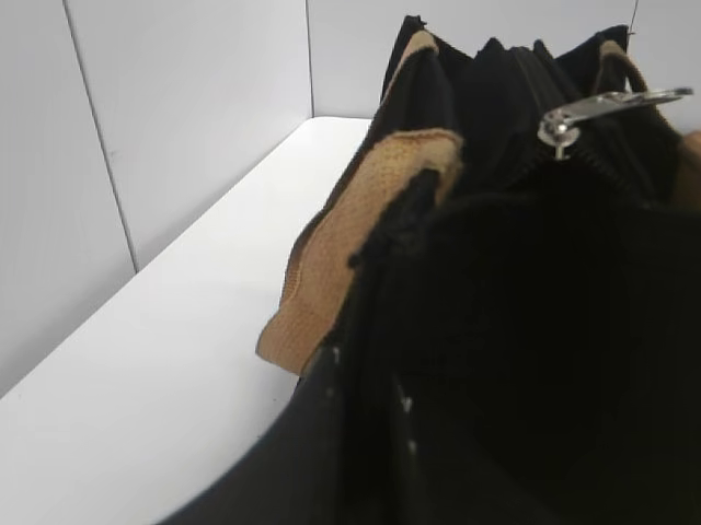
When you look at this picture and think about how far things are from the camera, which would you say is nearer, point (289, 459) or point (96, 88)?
Point (289, 459)

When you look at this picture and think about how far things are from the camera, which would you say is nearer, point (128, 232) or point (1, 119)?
Point (1, 119)

